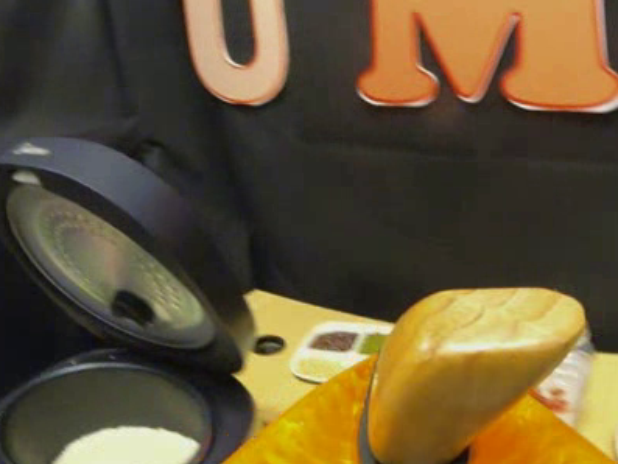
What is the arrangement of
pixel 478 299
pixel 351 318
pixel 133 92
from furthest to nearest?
1. pixel 133 92
2. pixel 351 318
3. pixel 478 299

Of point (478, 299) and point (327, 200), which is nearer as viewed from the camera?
point (478, 299)

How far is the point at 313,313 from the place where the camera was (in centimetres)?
84.8

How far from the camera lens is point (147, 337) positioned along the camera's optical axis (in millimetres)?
425

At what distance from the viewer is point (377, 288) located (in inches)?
32.39

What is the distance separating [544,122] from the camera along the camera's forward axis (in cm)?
55.4

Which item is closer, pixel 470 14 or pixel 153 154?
pixel 470 14

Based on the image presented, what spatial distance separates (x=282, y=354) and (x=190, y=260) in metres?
0.473

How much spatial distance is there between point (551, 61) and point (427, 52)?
0.551 feet

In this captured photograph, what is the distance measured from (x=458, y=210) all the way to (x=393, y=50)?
0.269m

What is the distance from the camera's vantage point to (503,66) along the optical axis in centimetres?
55.0

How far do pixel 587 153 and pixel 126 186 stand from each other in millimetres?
523

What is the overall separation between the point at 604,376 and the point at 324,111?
23.03 inches

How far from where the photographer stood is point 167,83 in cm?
88.6

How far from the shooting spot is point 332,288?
0.884 metres

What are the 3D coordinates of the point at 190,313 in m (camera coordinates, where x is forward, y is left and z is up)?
(0.358, 0.088, -0.070)

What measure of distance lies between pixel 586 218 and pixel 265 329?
0.527 meters

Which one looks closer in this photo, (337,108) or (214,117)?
(337,108)

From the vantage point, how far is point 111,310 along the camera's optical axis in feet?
1.371

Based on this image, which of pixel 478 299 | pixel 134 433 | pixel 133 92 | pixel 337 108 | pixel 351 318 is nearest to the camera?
pixel 478 299

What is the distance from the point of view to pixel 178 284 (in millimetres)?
335

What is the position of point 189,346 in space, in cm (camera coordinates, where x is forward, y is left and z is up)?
(39.4, 10.0, -10.8)

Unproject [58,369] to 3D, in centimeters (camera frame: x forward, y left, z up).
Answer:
(45.3, 26.2, -17.2)
